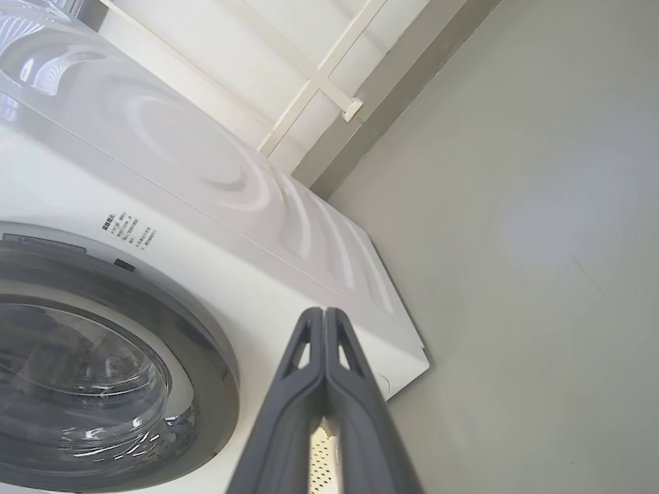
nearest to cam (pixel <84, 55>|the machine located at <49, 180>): the machine located at <49, 180>
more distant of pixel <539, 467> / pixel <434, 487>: pixel <434, 487>
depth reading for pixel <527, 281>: 52 cm
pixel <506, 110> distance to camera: 73 cm
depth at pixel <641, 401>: 36 cm
